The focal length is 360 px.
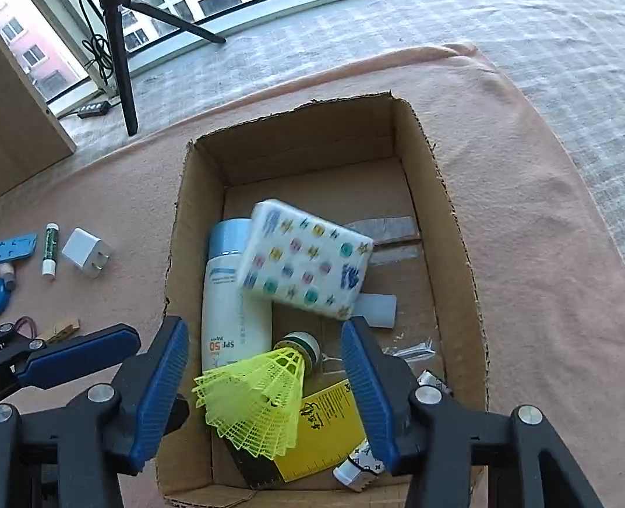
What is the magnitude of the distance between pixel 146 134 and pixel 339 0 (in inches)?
13.43

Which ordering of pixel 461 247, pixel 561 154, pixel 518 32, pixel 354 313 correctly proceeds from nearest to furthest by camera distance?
pixel 461 247 → pixel 354 313 → pixel 561 154 → pixel 518 32

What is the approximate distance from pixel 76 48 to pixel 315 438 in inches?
21.24

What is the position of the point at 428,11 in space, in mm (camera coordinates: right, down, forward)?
(169, -318, 389)

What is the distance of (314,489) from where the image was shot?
7.51 inches

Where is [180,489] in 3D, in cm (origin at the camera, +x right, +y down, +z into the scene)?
(-7.0, 13.8, 16.6)

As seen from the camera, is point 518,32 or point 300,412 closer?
point 300,412

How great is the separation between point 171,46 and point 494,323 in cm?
54.5

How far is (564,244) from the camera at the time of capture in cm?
22.5

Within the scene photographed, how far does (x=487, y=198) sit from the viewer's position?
0.841ft

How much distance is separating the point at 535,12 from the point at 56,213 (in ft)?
2.334

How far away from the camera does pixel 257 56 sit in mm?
408

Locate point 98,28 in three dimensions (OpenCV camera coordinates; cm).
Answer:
(-29.4, -31.9, 37.0)

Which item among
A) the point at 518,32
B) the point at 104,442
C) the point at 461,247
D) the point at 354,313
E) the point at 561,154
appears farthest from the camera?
the point at 518,32

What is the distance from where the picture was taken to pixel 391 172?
0.910 ft

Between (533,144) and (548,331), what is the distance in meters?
0.161

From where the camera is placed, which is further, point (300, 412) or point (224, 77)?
point (224, 77)

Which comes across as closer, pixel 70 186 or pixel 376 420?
pixel 376 420

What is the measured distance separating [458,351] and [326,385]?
84 mm

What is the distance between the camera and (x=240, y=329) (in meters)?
0.217

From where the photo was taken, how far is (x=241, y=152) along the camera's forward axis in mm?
276

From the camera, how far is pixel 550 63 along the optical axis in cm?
30.9

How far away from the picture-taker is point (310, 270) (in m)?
0.218
